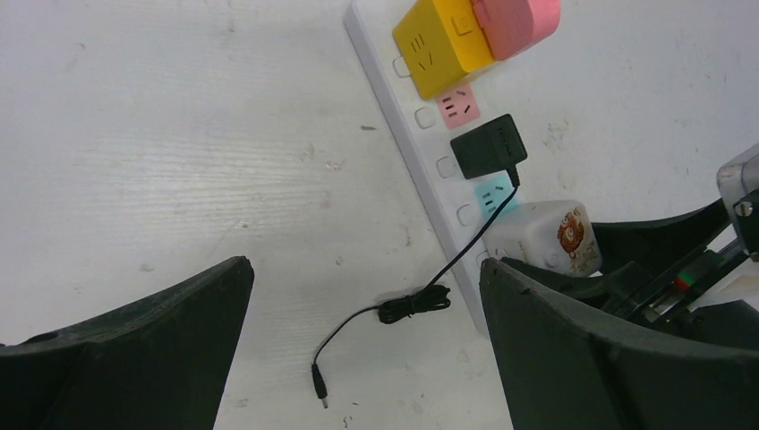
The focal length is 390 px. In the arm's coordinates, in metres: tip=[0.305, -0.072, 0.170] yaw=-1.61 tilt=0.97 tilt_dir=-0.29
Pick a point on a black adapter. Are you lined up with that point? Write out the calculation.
Black adapter: at (488, 145)
Going straight down, the gripper lands at: (303, 248)
Gap right in the image ≈ 0.118 m
Gap up in the image ≈ 0.075 m
Image right, in the arm's axes = (cos(yaw), sin(yaw)) = (cos(-1.61), sin(-1.61)) = (-0.039, -0.999)
Image up, in the arm's axes = (-sin(yaw), cos(yaw)) = (0.999, -0.039)
Move = gap right · image right + gap up · image up = 0.118 · (-0.039, -0.999) + 0.075 · (0.999, -0.039) = (0.070, -0.121) m
Goal = tip + move = (0.305, -0.072) + (0.070, -0.121) = (0.375, -0.193) m
Distance to move = √(0.070² + (-0.121)²) = 0.140 m
Lined up (within 0.02 m)? 0.140 ≥ 0.02, so no
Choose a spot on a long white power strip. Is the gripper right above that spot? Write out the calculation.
Long white power strip: at (427, 143)
Going straight down, the gripper lands at: (303, 248)
Gap right in the image ≈ 0.093 m
Gap up in the image ≈ 0.084 m
Image right, in the arm's axes = (cos(yaw), sin(yaw)) = (cos(-1.61), sin(-1.61)) = (-0.039, -0.999)
Image up, in the arm's axes = (-sin(yaw), cos(yaw)) = (0.999, -0.039)
Move = gap right · image right + gap up · image up = 0.093 · (-0.039, -0.999) + 0.084 · (0.999, -0.039) = (0.080, -0.096) m
Goal = tip + move = (0.305, -0.072) + (0.080, -0.096) = (0.385, -0.168) m
Distance to move = √(0.080² + (-0.096)²) = 0.125 m
Lined up (within 0.02 m)? 0.125 ≥ 0.02, so no
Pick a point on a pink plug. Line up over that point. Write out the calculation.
Pink plug: at (515, 22)
Going straight down, the gripper lands at: (303, 248)
Gap right in the image ≈ 0.102 m
Gap up in the image ≈ 0.134 m
Image right, in the arm's axes = (cos(yaw), sin(yaw)) = (cos(-1.61), sin(-1.61)) = (-0.039, -0.999)
Image up, in the arm's axes = (-sin(yaw), cos(yaw)) = (0.999, -0.039)
Move = gap right · image right + gap up · image up = 0.102 · (-0.039, -0.999) + 0.134 · (0.999, -0.039) = (0.130, -0.107) m
Goal = tip + move = (0.305, -0.072) + (0.130, -0.107) = (0.435, -0.179) m
Distance to move = √(0.130² + (-0.107)²) = 0.168 m
Lined up already (within 0.02 m)? 0.168 ≥ 0.02, so no
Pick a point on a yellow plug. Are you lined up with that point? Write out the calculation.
Yellow plug: at (439, 40)
Going straight down, the gripper lands at: (303, 248)
Gap right in the image ≈ 0.076 m
Gap up in the image ≈ 0.139 m
Image right, in the arm's axes = (cos(yaw), sin(yaw)) = (cos(-1.61), sin(-1.61)) = (-0.039, -0.999)
Image up, in the arm's axes = (-sin(yaw), cos(yaw)) = (0.999, -0.039)
Move = gap right · image right + gap up · image up = 0.076 · (-0.039, -0.999) + 0.139 · (0.999, -0.039) = (0.136, -0.081) m
Goal = tip + move = (0.305, -0.072) + (0.136, -0.081) = (0.441, -0.153) m
Distance to move = √(0.136² + (-0.081)²) = 0.158 m
Lined up (within 0.02 m)? 0.158 ≥ 0.02, so no
